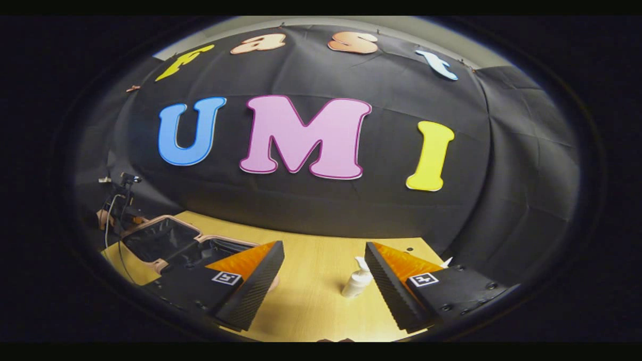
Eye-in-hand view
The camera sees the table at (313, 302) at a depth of 266 millimeters.
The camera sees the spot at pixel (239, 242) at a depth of 416 millimeters.
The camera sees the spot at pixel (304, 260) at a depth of 442 millimeters.
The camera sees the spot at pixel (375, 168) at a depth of 465 millimeters.
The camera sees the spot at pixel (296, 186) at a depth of 490 millimeters.
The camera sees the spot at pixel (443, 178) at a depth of 473 millimeters.
